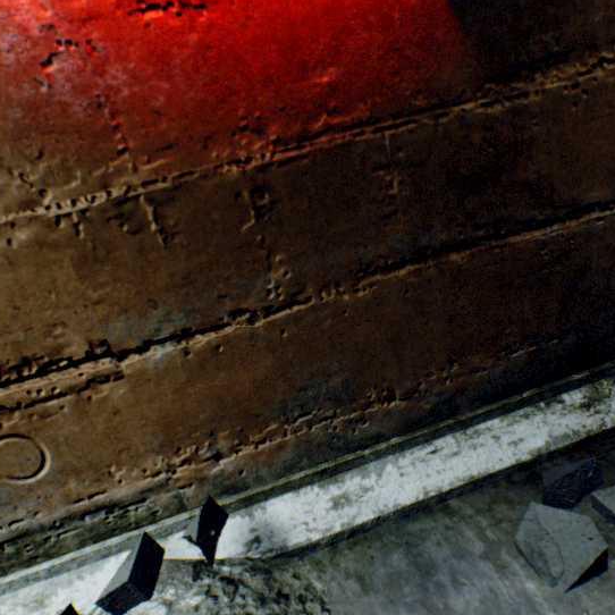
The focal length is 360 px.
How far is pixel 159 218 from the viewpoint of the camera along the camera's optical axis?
29.7 inches

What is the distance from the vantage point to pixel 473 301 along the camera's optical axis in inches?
35.6

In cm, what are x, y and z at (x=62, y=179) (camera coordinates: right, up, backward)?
(-45, 23, -71)

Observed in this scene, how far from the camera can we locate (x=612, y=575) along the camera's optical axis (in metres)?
0.66

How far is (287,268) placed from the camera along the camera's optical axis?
81cm

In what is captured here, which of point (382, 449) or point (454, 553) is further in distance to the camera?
point (382, 449)

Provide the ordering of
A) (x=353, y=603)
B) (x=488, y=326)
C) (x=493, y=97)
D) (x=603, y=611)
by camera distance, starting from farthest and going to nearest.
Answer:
(x=488, y=326) > (x=493, y=97) > (x=353, y=603) > (x=603, y=611)

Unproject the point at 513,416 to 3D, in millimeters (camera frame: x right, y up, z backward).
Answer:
(581, -310, -976)

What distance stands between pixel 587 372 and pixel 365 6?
1075 mm

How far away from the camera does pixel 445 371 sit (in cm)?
94

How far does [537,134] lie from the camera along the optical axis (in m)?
0.83

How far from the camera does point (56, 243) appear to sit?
74 cm

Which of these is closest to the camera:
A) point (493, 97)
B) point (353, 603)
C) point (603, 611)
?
point (603, 611)

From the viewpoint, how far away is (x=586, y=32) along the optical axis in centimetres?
80

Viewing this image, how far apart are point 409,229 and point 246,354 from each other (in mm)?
474

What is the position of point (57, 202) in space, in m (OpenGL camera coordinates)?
(-0.47, 0.19, -0.72)

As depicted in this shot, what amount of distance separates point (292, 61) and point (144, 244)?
18.1 inches

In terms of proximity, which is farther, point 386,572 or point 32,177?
point 386,572

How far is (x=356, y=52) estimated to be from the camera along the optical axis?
74 centimetres

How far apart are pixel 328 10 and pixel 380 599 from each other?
47.0 inches

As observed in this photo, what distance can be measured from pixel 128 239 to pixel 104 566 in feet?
2.58

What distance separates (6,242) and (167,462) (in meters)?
0.57

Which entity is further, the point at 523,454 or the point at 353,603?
the point at 523,454
